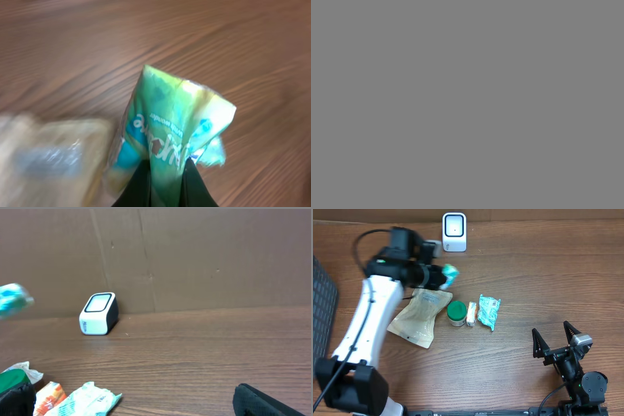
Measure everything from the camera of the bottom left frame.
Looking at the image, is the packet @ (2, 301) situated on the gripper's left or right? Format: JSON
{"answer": "left"}
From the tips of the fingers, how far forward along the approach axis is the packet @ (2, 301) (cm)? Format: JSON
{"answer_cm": 21.7}
